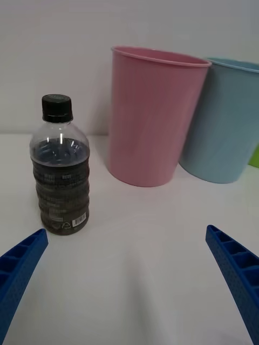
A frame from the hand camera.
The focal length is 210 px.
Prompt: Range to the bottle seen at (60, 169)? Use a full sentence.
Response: Measured from the camera, the bottle seen at (60, 169) is 234 mm away.

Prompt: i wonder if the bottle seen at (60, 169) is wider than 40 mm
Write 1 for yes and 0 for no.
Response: 1

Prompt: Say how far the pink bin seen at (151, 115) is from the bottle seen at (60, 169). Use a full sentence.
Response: The vector from the pink bin seen at (151, 115) to the bottle seen at (60, 169) has a length of 176 mm.

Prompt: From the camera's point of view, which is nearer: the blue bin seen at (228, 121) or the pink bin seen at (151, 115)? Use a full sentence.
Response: For the blue bin seen at (228, 121) versus the pink bin seen at (151, 115), closer to the camera is the pink bin.

